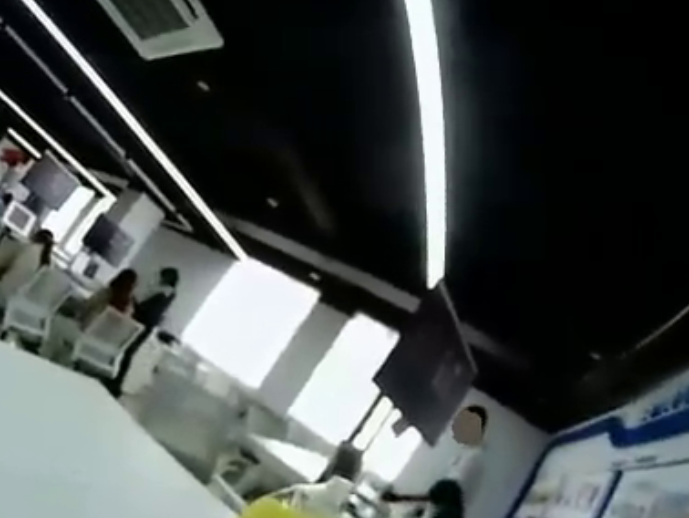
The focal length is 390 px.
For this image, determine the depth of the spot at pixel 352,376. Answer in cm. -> Approx. 511.9 cm
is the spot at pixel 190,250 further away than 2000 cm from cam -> Nope
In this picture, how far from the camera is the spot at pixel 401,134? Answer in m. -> Approx. 2.742 m
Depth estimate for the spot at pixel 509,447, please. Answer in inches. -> Approx. 158.4 in
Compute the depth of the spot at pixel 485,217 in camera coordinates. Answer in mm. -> Approx. 2861 mm
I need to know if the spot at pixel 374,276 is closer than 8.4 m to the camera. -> Yep
